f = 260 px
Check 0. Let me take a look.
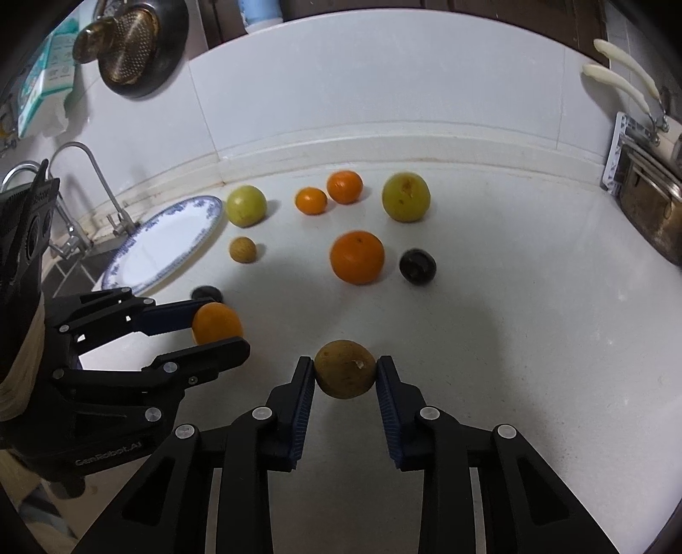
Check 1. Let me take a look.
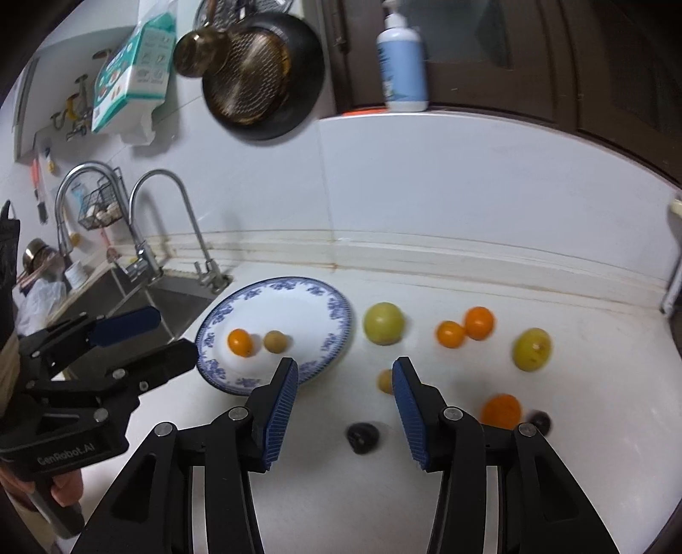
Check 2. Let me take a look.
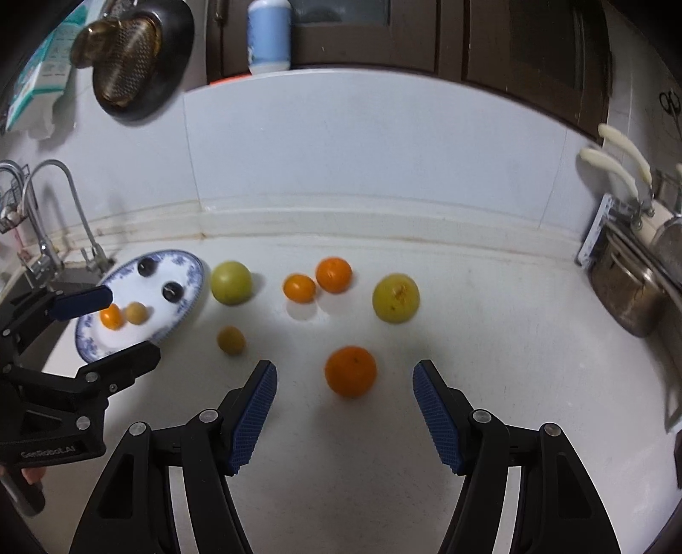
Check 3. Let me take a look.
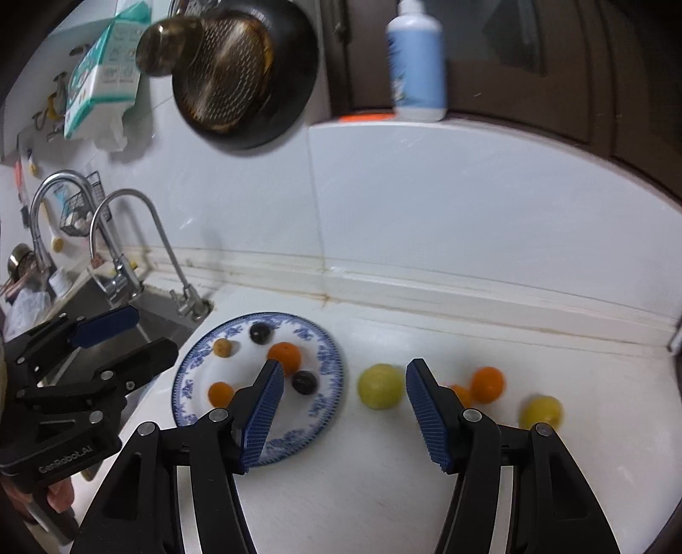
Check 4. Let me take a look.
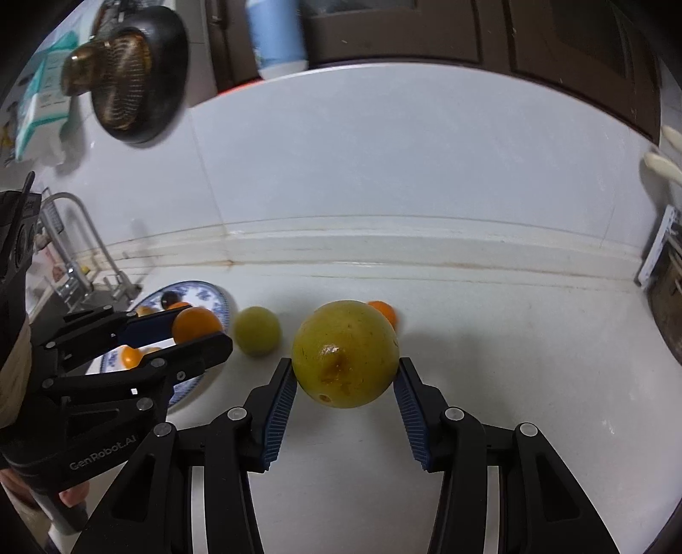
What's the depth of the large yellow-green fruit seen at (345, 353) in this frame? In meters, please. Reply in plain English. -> 0.092 meters from the camera.
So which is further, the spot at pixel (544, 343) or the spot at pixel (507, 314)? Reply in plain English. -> That would be the spot at pixel (507, 314).
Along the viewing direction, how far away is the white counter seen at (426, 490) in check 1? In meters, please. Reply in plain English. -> Somewhere near 0.165 meters.
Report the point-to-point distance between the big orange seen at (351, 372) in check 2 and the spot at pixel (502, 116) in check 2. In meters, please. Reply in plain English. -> Close to 0.379 meters.
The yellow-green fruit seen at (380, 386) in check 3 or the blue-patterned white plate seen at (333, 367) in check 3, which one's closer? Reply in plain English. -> The yellow-green fruit.
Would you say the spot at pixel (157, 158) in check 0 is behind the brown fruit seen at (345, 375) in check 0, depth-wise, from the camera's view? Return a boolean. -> true
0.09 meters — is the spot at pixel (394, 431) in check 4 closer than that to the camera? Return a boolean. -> false
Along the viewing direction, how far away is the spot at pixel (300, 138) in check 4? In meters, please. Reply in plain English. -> Roughly 0.257 meters from the viewpoint.
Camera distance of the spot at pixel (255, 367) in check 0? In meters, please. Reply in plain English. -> It's about 0.167 meters away.
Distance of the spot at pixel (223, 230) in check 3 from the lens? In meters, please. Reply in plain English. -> Roughly 0.403 meters.
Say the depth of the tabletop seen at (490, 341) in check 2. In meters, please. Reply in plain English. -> Its depth is about 0.248 meters.
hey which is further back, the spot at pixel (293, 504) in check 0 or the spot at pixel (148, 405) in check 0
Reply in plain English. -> The farther one is the spot at pixel (293, 504) in check 0.
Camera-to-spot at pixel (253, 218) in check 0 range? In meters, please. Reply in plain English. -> Its depth is about 0.274 meters.
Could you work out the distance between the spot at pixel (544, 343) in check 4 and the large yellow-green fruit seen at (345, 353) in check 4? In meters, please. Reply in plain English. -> Roughly 0.249 meters in a straight line.
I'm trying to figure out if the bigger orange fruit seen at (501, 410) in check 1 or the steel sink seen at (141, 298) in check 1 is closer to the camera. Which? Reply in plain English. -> The bigger orange fruit sits closer.
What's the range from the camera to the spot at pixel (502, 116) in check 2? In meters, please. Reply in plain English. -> The camera is 0.255 meters from the spot at pixel (502, 116) in check 2.
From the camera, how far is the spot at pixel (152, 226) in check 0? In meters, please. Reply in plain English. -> It's roughly 0.342 meters from the lens.
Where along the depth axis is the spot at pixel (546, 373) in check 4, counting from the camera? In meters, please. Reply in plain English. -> That's 0.192 meters.
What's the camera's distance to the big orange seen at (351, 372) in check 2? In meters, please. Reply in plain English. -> It's roughly 0.189 meters from the lens.
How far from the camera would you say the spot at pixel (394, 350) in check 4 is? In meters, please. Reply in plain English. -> 0.103 meters from the camera.
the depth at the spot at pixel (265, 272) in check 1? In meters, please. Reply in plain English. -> 0.470 meters from the camera.
